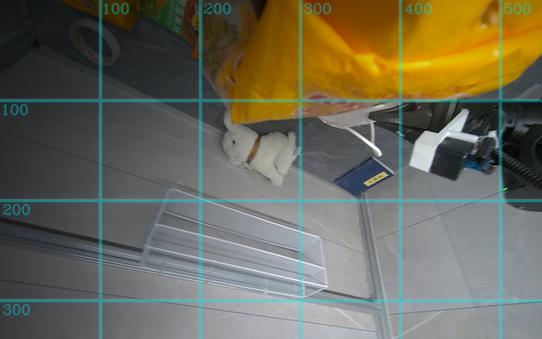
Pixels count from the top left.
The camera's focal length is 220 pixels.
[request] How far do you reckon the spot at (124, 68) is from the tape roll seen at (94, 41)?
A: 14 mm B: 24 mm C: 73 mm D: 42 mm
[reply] C
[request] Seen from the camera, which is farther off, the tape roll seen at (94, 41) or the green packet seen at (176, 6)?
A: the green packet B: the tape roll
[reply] B
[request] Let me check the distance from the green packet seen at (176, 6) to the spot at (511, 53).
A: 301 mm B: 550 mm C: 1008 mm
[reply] B
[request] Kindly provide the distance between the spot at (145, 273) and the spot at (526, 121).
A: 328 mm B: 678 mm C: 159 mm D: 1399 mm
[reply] B
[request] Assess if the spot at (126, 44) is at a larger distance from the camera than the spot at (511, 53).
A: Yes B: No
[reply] A
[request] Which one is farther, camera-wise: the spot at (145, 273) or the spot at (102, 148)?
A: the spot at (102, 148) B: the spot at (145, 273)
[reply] A
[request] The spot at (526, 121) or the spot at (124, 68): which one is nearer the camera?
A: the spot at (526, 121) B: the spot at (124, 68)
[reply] A
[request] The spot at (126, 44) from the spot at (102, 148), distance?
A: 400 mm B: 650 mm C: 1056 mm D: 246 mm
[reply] D
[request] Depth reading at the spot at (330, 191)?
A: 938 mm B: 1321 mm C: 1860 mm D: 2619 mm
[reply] A
